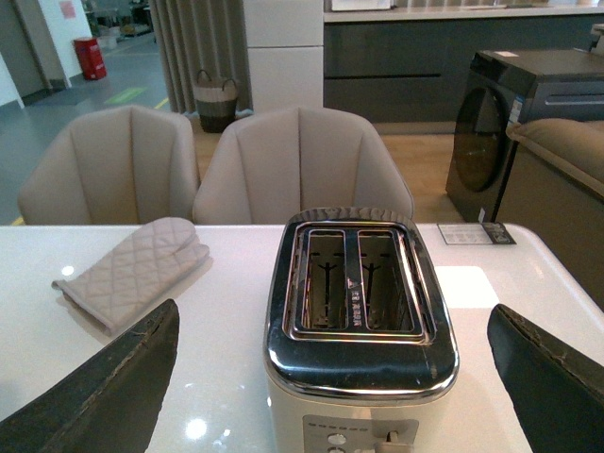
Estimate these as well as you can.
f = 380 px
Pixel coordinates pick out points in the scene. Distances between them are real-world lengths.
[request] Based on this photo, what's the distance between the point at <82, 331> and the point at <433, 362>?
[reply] 516 mm.
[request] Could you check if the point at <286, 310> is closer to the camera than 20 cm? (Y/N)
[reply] N.
